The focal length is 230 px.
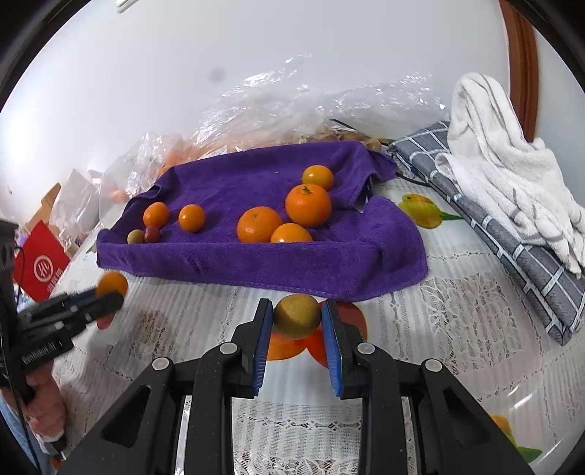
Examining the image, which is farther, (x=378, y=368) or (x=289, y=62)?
(x=289, y=62)

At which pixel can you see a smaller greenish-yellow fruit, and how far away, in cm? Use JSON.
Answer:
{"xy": [297, 316], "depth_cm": 11.2}

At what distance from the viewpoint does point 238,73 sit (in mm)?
317

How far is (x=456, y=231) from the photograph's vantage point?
0.181m

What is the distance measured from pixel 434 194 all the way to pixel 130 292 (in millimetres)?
367

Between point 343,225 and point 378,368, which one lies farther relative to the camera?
point 343,225

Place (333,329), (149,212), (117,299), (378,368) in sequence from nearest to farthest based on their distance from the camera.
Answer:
1. (378,368)
2. (333,329)
3. (117,299)
4. (149,212)

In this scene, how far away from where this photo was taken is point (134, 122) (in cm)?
38.5

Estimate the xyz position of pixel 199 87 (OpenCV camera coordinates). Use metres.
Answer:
(-0.194, -0.320, 0.336)

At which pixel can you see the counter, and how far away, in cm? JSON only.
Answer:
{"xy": [456, 329], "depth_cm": 11.9}

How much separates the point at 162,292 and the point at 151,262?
1.26 inches

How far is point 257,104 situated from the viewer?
33.2cm

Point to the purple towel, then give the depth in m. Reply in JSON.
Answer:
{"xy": [255, 263], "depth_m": 0.163}

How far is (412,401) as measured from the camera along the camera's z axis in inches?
2.40

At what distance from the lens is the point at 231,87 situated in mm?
336

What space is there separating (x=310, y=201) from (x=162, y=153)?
347 mm

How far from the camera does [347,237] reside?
0.188 metres

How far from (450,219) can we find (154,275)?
12.31 inches

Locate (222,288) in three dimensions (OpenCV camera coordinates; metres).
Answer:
(-0.062, 0.034, 0.182)

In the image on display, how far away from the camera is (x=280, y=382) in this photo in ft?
0.400
